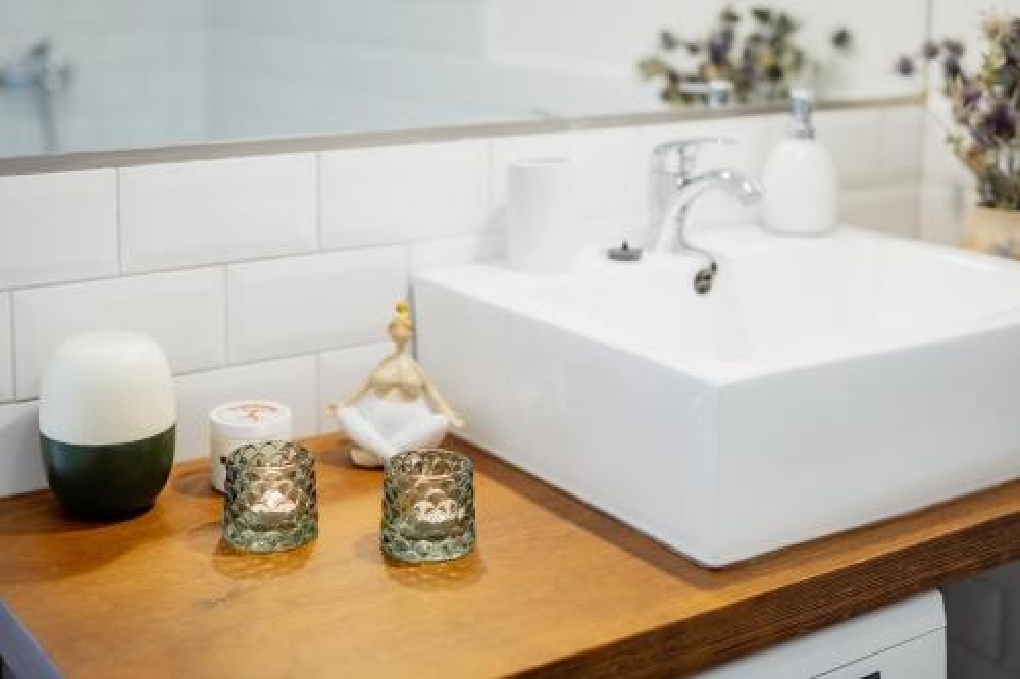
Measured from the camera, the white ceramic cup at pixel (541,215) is 2.16 metres away.
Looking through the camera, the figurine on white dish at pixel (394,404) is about 2.02 metres away.
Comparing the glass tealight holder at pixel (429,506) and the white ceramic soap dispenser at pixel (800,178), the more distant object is the white ceramic soap dispenser.
